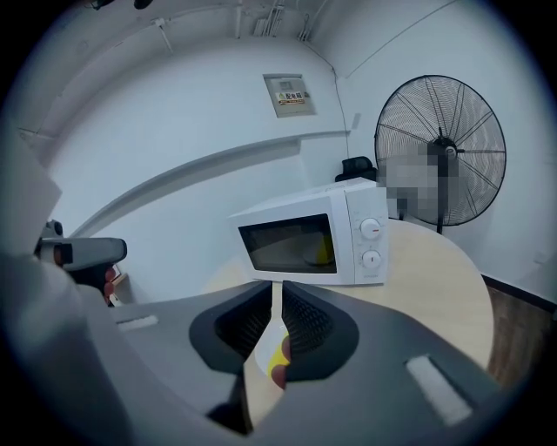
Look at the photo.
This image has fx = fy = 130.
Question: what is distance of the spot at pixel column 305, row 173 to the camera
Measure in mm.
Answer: 1305 mm

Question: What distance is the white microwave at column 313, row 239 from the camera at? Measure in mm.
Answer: 307 mm

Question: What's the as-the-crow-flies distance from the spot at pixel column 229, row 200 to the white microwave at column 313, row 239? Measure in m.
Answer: 1.067 m

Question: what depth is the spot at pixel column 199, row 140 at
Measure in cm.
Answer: 91.7 cm

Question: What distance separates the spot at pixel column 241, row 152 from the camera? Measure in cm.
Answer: 115.6 cm

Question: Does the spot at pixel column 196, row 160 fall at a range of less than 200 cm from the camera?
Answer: Yes

